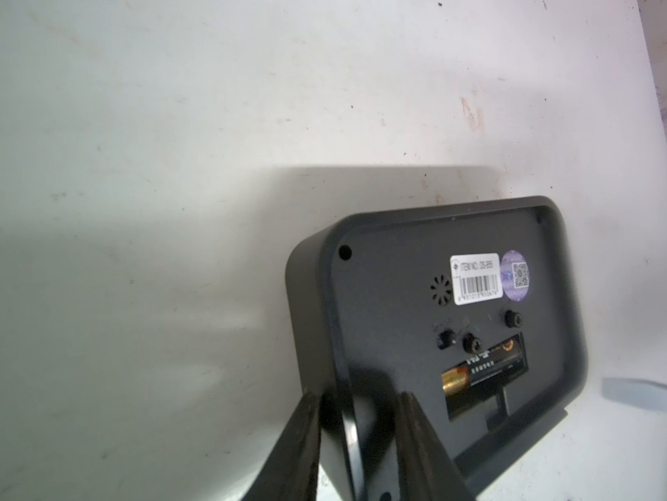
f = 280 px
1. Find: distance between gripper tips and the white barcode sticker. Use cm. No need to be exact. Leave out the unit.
7
